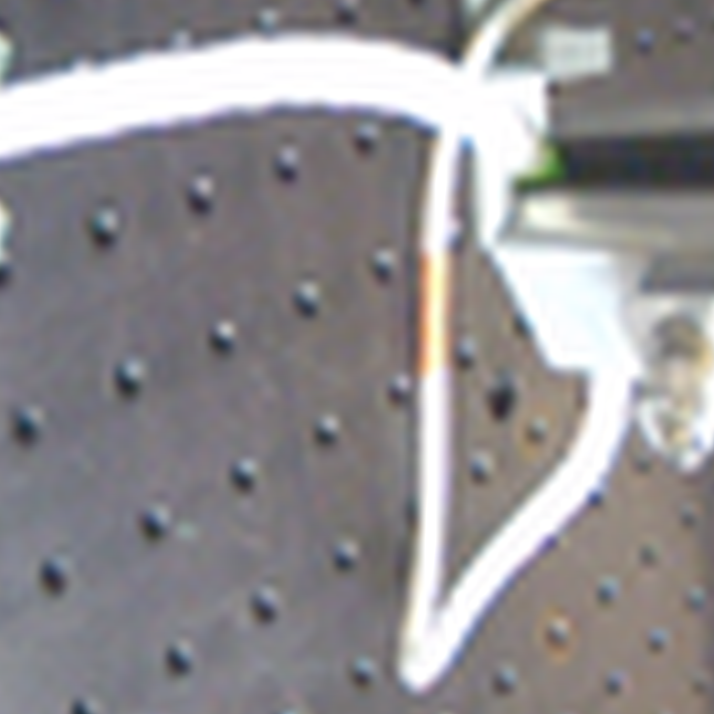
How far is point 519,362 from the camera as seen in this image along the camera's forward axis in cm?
31.8

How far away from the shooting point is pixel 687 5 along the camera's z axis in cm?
36.8

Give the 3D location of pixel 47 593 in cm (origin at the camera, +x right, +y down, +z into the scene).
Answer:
(-6.4, 3.8, 22.6)

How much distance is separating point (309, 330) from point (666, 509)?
158mm

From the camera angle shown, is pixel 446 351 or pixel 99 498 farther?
pixel 446 351

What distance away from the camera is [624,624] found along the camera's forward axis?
1.159 feet

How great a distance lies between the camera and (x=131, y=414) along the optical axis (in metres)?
0.237

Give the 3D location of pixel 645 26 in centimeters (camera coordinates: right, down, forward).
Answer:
(9.5, -8.0, 35.2)

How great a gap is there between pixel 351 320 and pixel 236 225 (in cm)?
3.9

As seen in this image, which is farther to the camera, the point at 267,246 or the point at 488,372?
the point at 488,372

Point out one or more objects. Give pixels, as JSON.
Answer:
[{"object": "cable", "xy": [26, 141]}]

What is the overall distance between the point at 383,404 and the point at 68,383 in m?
0.088

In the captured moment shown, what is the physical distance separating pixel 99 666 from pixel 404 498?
90mm

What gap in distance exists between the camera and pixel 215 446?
0.252m

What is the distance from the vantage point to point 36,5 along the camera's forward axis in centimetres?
21.9

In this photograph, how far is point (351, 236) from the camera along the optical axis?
276 mm

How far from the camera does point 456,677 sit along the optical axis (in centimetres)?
30.3

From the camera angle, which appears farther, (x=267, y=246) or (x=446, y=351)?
(x=446, y=351)
